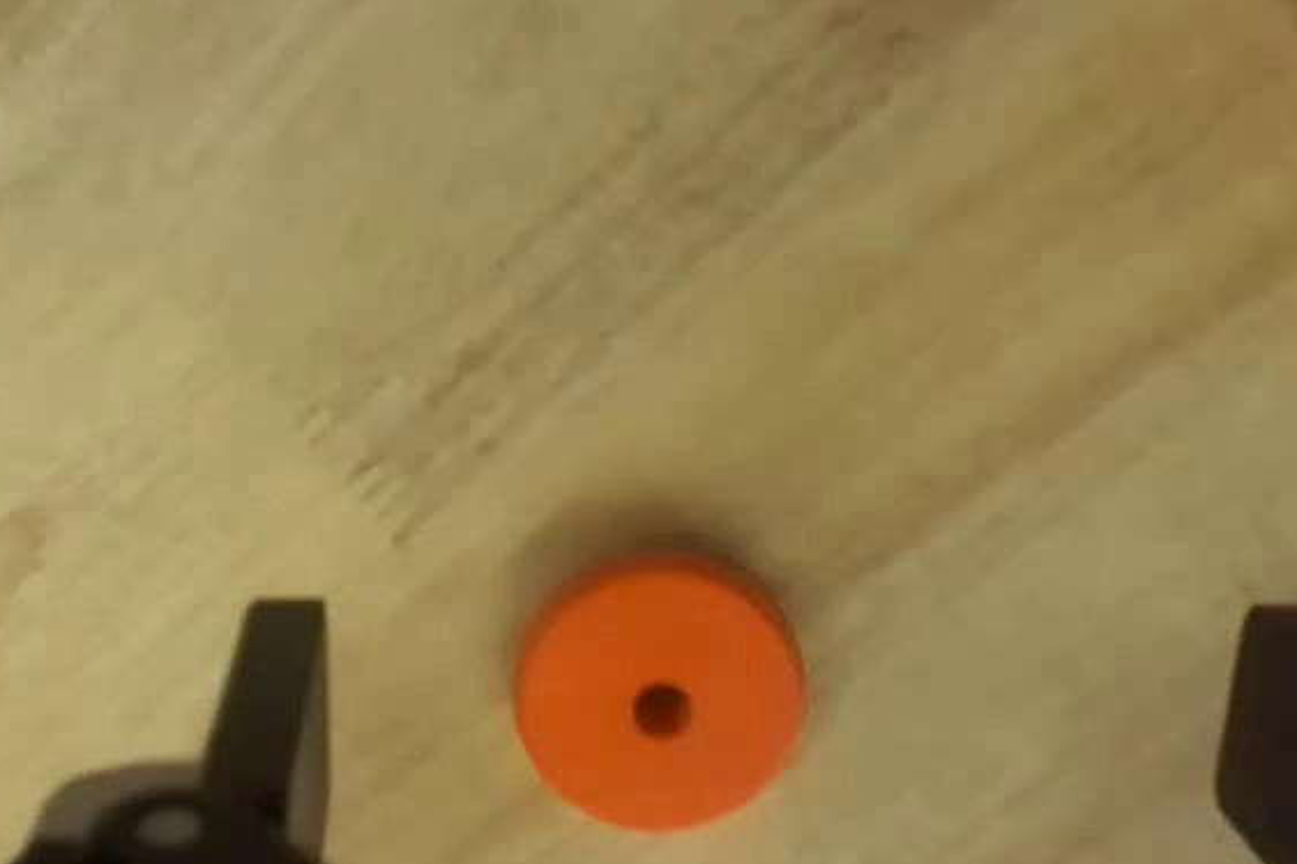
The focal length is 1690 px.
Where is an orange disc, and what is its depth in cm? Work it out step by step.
Position in the image: (662, 690)
Edge pixels: (514, 693), (802, 693)
Apparent span = 802 − 514 = 288 px
Physical span ≈ 3.6 cm
Distance from the camera = focal length × physical span / apparent span = 1690 × 3.6 / 288 = 21.1 cm
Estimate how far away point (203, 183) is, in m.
0.210
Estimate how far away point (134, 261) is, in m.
0.213
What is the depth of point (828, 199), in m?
0.206
